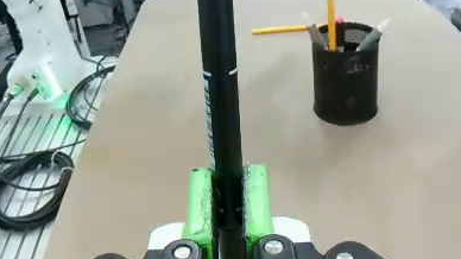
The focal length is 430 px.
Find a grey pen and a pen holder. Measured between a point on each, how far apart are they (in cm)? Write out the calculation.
Grey pen: at (378, 31), depth ≈ 44.9 cm
Pen holder: at (346, 75), depth ≈ 46.5 cm
Difference across the image ≈ 5.9 cm
Depth difference = 46.5 − 44.9 = 1.6 cm
Straight-line distance = √(difference across the image² + depth difference²) = √(5.9² + 1.6²) = 6.1 cm
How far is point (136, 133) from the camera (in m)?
0.544
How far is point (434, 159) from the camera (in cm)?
42.3
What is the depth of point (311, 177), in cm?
43.5
